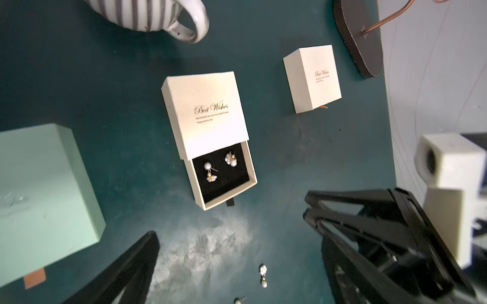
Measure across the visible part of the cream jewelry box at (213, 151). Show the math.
Actual size: about 13.2 cm
Edge pixels: (196, 75), (225, 201)
Apparent size = sqrt((225 - 196)^2 + (201 - 75)^2) = 129 px
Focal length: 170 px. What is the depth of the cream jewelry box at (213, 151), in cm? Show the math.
Distance from the camera = focal length * actual size / apparent size = 170 * 13.2 / 129 = 17.4 cm
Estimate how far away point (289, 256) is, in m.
0.287
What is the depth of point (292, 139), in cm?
29.6
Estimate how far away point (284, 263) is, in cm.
28.2
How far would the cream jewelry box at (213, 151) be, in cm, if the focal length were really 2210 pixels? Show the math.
Distance from the camera = focal length * actual size / apparent size = 2210 * 13.2 / 129 = 226.1 cm
